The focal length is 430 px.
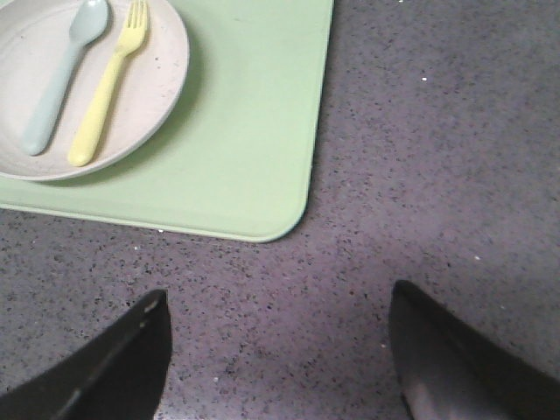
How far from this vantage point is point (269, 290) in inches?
11.41

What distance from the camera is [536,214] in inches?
11.65

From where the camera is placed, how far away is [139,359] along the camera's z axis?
0.090 meters

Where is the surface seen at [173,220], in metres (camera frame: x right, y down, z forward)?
(-0.074, 0.015, 0.310)

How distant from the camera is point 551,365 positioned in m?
0.260

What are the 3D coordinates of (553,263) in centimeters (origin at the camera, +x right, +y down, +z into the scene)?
(17.9, 4.2, 28.2)

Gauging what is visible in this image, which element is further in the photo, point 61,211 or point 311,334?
point 61,211

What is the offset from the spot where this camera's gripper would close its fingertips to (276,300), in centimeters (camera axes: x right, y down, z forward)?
(-0.3, 3.5, 17.1)

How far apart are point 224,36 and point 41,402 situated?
35.5 centimetres

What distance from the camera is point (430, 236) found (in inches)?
11.64

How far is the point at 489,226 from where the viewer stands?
295mm

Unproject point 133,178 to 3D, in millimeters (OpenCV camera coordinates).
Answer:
(-109, -17, 329)

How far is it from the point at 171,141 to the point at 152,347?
0.260 meters

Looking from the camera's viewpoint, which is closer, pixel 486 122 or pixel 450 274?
pixel 450 274

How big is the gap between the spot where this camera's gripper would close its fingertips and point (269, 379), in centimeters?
17.3

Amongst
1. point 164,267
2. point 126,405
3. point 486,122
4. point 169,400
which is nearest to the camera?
point 126,405

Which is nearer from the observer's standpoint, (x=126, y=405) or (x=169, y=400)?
(x=126, y=405)

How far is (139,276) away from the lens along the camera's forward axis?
0.986ft

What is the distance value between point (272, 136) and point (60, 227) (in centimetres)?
17.1

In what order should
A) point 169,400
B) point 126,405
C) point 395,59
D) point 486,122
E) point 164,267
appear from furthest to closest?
point 395,59 > point 486,122 > point 164,267 > point 169,400 > point 126,405

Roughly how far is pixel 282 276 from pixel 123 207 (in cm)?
12.8

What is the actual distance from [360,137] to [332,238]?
0.274ft

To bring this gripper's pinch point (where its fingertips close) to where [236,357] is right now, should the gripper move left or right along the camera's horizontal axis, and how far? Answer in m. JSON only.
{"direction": "left", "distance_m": 0.029}

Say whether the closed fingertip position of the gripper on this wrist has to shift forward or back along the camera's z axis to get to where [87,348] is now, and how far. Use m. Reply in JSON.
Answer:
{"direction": "back", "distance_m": 0.032}

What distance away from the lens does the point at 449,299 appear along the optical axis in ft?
0.915

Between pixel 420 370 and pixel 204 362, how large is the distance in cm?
20.8

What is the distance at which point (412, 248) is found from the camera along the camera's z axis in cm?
29.4
